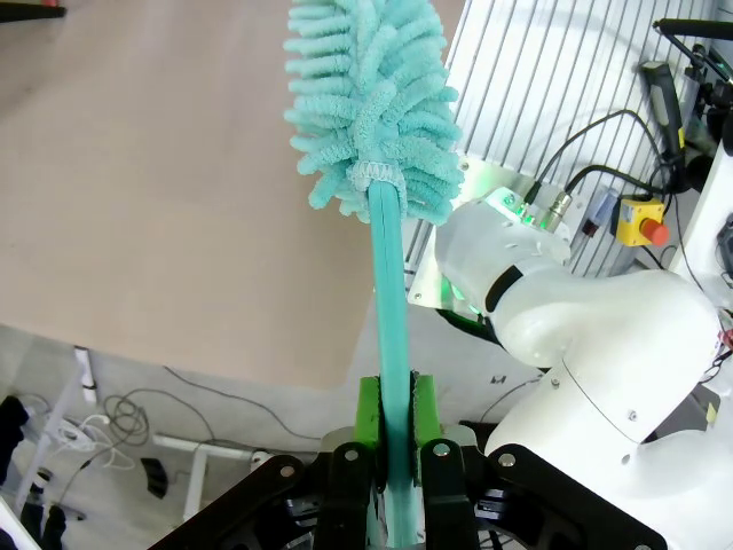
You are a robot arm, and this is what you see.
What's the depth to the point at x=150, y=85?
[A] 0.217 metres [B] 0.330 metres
B

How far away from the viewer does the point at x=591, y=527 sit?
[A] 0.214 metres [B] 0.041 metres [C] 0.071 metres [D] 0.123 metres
C

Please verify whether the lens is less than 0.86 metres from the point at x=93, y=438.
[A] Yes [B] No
B

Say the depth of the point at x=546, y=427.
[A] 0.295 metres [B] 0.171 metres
A

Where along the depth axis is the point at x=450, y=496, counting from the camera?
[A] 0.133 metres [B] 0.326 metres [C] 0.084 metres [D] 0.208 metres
C

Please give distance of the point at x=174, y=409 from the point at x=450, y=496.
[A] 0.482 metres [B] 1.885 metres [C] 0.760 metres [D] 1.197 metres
B

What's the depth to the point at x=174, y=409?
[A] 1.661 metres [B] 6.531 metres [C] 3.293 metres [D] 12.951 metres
A

